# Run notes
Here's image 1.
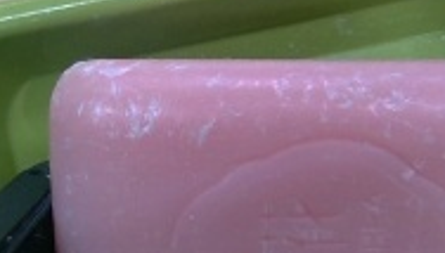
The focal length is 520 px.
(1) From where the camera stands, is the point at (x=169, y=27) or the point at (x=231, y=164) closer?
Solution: point at (x=231, y=164)
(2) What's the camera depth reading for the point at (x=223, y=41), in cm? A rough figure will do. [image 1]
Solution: 11
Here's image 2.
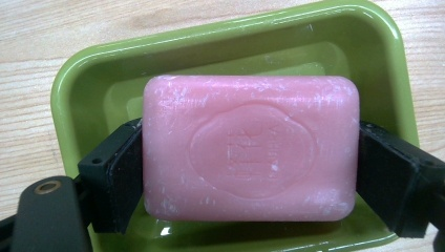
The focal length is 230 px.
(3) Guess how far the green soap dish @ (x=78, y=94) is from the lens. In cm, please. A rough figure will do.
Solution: 9
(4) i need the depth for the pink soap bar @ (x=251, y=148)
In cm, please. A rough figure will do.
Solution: 7
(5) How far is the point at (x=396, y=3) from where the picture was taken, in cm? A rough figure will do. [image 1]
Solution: 11
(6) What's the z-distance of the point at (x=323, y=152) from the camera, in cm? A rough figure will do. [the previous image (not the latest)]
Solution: 7
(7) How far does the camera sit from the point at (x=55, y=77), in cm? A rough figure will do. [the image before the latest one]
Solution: 11
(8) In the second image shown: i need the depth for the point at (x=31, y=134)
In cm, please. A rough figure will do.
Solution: 12
